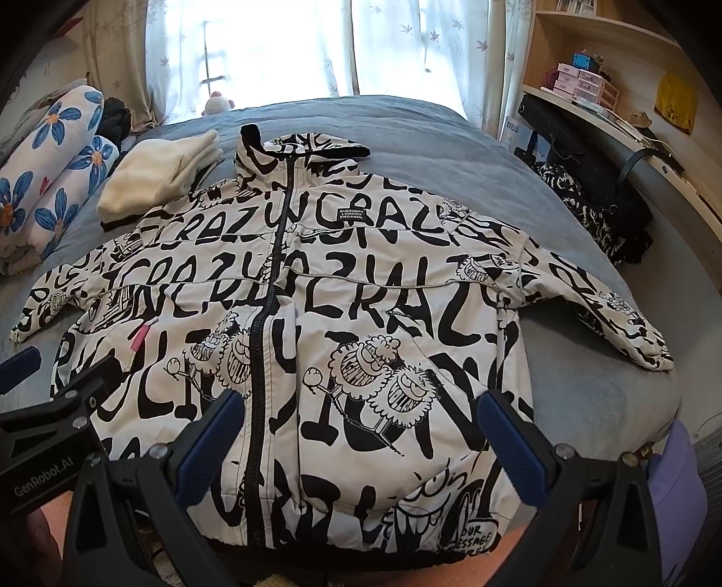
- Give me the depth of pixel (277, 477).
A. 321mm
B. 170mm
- B
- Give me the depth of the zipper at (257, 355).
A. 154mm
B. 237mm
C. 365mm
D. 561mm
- B
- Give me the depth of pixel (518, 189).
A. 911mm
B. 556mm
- B
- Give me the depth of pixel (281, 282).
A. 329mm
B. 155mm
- A
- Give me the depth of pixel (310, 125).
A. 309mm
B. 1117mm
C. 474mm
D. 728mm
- D
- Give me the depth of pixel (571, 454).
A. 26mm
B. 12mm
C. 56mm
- C
